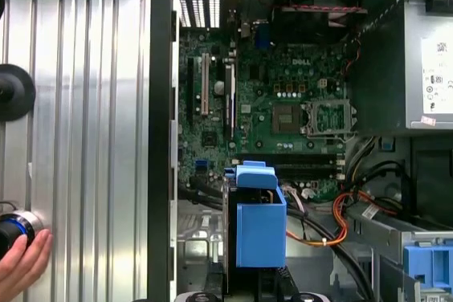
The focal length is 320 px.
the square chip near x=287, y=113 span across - 4.0 centimeters
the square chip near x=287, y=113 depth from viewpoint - 45.8 centimeters
